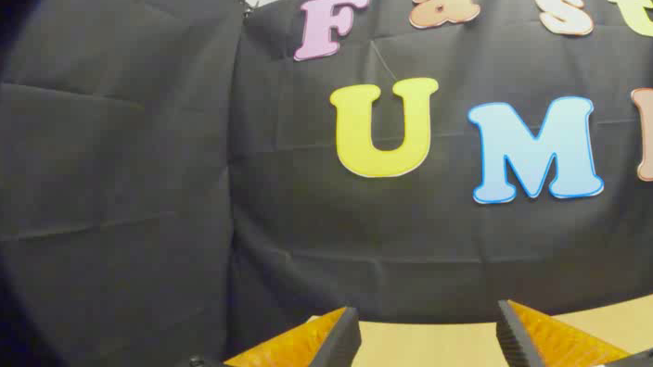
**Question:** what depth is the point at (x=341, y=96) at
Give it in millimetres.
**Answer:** 820 millimetres from the camera.

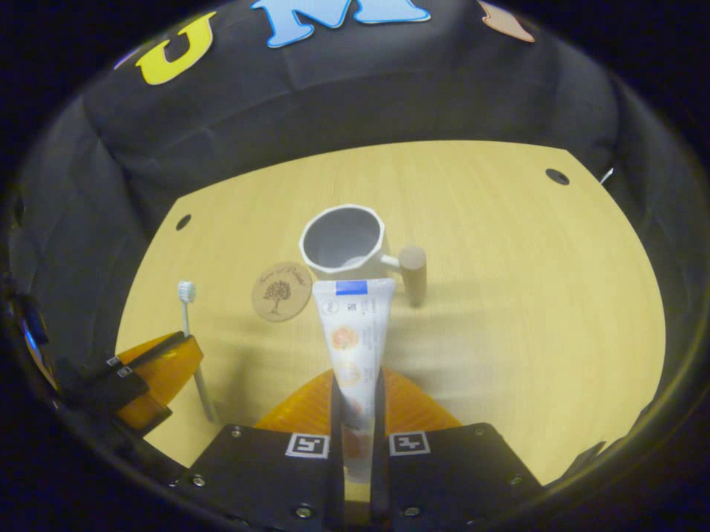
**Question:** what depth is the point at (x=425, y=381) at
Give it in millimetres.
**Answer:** 205 millimetres from the camera.

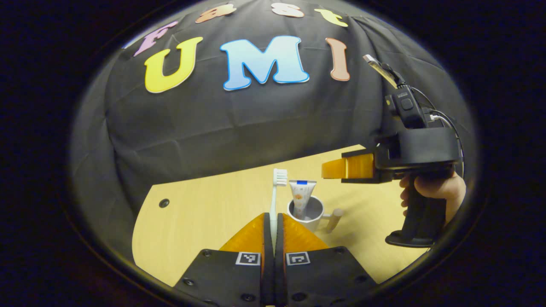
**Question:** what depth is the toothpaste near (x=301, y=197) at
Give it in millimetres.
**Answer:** 254 millimetres from the camera.

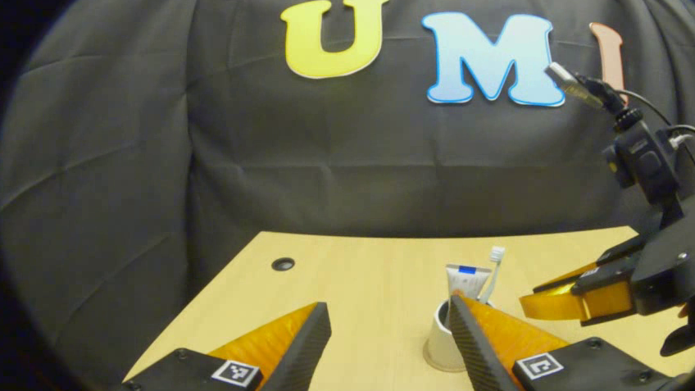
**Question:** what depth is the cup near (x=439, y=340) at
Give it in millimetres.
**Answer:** 260 millimetres from the camera.

